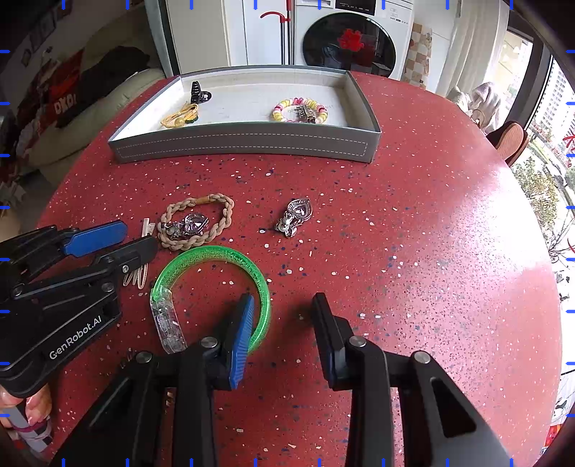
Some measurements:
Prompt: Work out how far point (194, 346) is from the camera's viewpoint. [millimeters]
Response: 71

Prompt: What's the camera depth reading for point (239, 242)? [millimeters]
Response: 152

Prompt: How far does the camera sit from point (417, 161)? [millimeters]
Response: 200

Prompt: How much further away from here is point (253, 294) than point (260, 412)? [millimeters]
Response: 36

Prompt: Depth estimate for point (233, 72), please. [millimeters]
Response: 279

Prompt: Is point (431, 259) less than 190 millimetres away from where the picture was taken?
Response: yes

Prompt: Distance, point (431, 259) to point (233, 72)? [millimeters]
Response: 382

